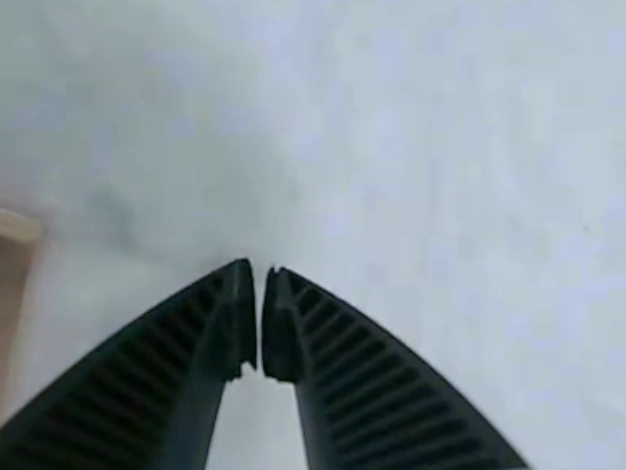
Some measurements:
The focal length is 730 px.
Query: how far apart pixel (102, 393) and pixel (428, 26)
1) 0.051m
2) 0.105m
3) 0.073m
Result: 3
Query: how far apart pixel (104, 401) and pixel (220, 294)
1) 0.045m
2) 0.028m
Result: 2
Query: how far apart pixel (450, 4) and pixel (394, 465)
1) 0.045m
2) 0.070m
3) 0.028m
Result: 2
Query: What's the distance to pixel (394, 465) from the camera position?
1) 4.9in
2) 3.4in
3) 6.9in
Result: 2
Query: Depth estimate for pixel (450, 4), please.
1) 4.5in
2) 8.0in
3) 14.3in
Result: 1
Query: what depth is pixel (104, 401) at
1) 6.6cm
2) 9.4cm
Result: 2
